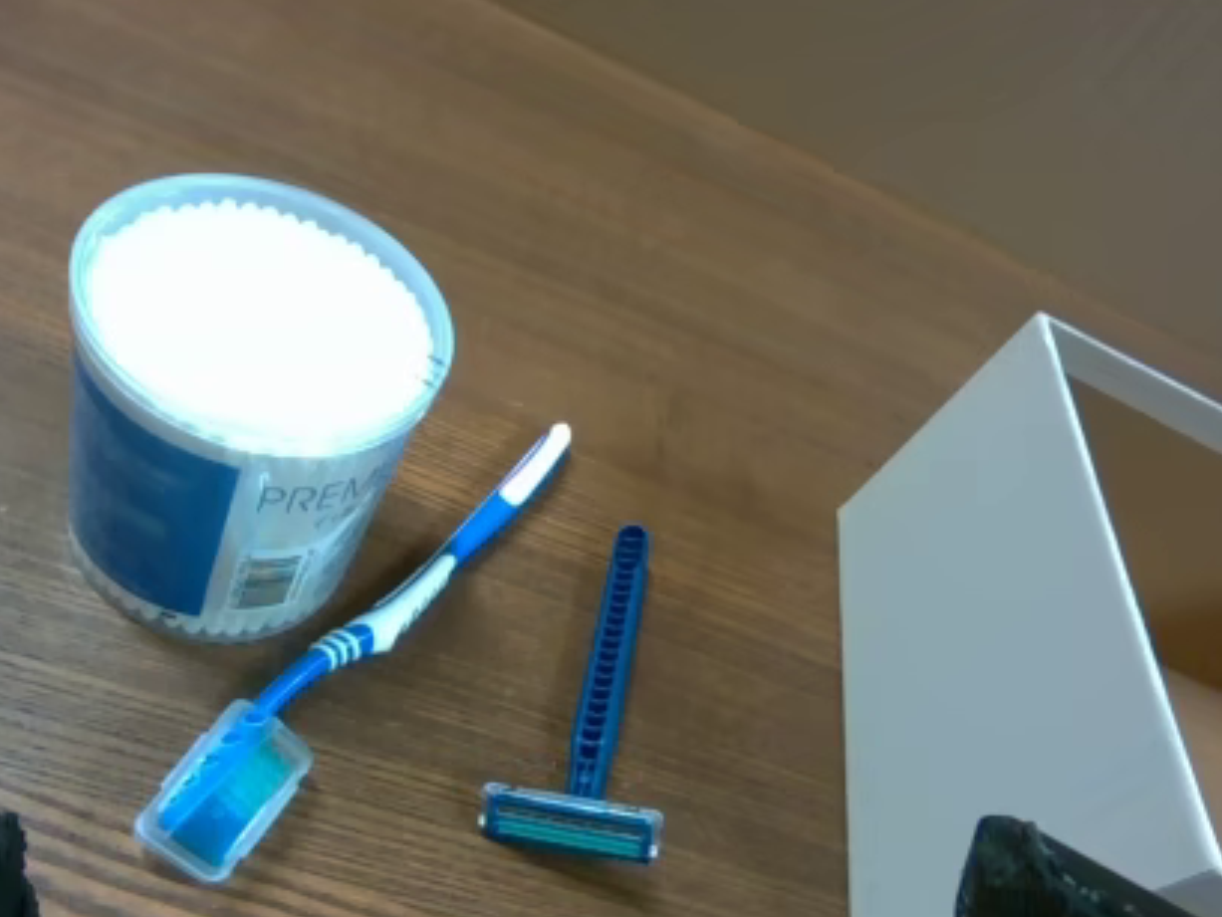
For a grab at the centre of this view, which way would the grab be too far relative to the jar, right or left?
Right
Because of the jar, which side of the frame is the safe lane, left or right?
Right
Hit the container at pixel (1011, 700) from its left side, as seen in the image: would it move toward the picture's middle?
No
